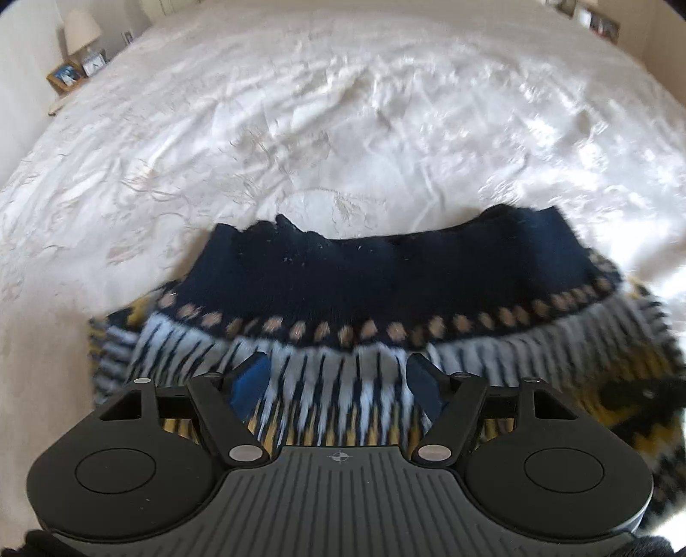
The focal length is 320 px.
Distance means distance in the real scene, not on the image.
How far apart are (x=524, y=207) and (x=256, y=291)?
206 mm

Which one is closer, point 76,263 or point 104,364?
point 104,364

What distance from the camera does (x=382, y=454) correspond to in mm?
61

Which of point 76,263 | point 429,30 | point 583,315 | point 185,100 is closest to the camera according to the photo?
point 583,315

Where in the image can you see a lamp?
[81,31]

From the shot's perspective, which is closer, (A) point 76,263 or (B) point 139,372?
(B) point 139,372

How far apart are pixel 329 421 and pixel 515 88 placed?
464 mm

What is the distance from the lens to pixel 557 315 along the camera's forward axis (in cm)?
16.4

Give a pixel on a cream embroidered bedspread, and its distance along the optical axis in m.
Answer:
(343, 107), 0.306 m

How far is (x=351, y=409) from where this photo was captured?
0.499 feet

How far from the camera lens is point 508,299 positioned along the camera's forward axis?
0.573 feet

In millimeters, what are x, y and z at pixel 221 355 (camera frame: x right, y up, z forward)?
(-68, -40, 173)

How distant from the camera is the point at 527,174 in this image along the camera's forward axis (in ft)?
0.760

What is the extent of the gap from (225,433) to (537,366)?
0.535 feet

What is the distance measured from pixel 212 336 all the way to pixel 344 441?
0.320ft

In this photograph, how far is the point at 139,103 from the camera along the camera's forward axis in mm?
418

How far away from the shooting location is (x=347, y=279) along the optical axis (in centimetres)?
19.2

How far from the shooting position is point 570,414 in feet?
0.214

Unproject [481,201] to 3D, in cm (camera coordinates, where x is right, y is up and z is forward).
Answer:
(10.8, 6.4, 21.9)
